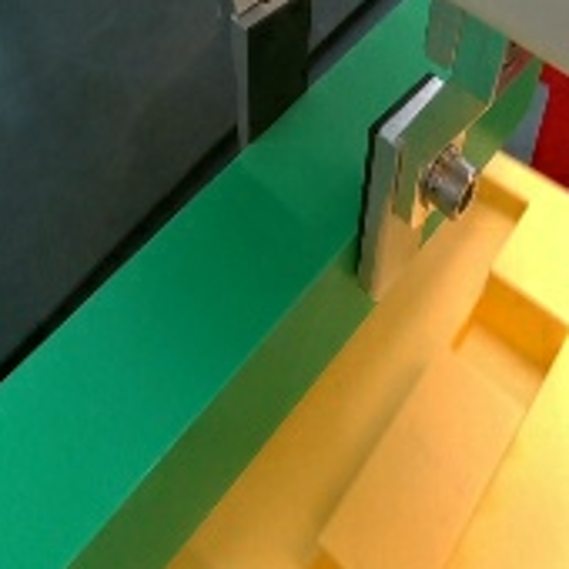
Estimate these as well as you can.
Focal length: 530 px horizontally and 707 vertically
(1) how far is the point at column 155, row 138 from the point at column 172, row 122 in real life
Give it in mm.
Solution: Approximately 13 mm.
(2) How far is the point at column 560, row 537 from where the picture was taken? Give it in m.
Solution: The depth is 0.162 m.
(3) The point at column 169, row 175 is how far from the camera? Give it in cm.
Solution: 30.8 cm.
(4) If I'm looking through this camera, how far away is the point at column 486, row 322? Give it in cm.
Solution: Looks like 21.4 cm.
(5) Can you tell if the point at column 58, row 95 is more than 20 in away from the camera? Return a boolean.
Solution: False
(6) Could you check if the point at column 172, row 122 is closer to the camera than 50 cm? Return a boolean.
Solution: True
